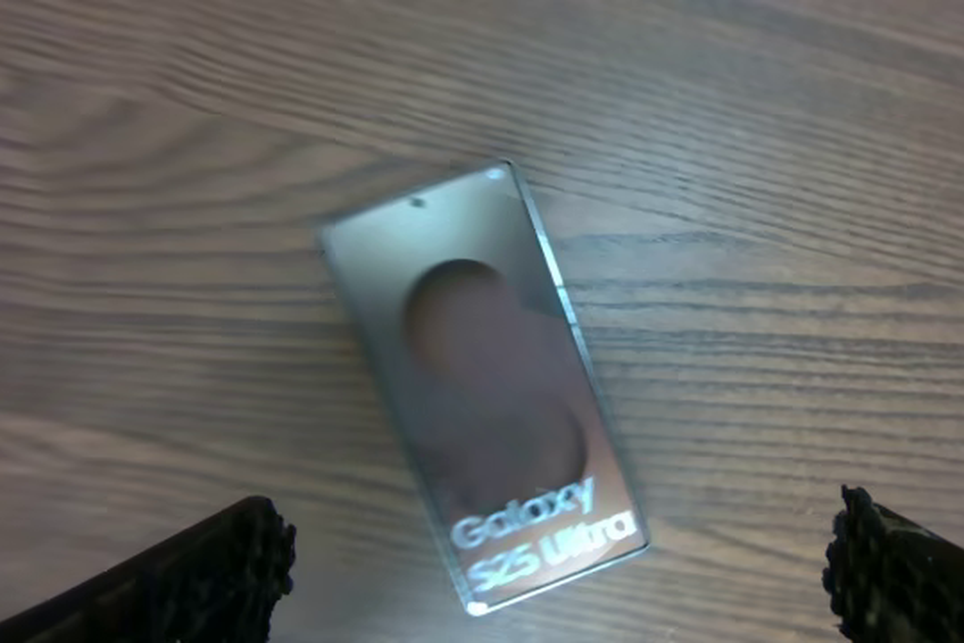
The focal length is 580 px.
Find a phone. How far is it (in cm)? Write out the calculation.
Pixel: (440, 258)
Opposite edges: (414, 189), (566, 578)
Span in the image = √((566 − 414)² + (578 − 189)²) = 418 px
True span ≈ 16.2 cm
Depth = focal length × true span ÷ span in the image = 580 × 16.2 ÷ 418 = 22.5 cm
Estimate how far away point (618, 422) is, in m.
0.239
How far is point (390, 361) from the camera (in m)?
0.221
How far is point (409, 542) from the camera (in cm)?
23.4
